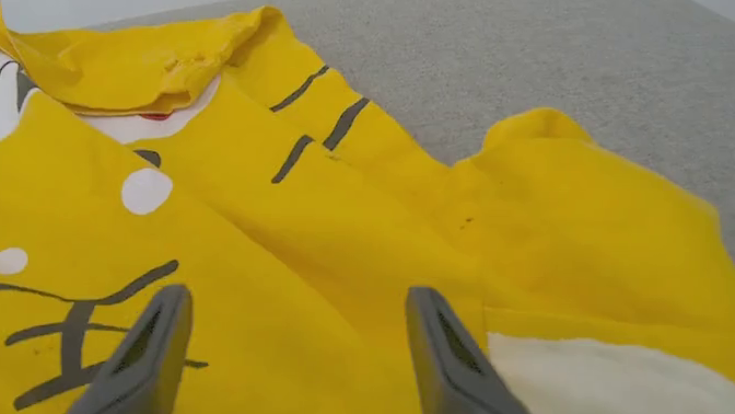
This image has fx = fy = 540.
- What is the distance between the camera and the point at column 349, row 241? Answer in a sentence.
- The z-distance from the camera to the point at column 349, row 241 is 159 millimeters.
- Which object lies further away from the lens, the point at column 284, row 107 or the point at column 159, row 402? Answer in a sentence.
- In terms of distance to the camera, between the point at column 284, row 107 and the point at column 159, row 402 the larger belongs to the point at column 284, row 107.
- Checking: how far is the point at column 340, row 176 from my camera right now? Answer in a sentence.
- From where the picture was taken, the point at column 340, row 176 is about 182 millimeters away.
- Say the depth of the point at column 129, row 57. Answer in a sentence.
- The point at column 129, row 57 has a depth from the camera of 269 millimeters.
